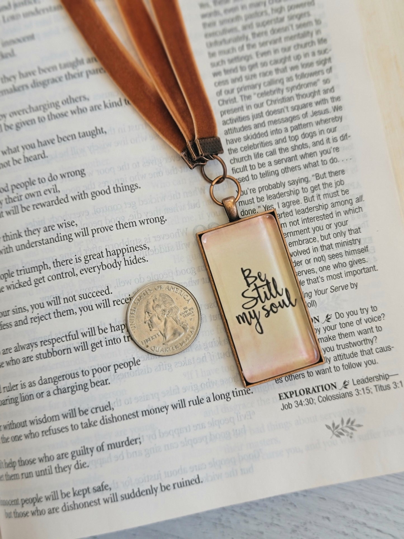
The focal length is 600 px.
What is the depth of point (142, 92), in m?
0.199
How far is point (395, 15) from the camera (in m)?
0.199
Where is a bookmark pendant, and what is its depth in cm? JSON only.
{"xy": [259, 297], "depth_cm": 19.0}
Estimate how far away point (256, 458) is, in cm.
19.2
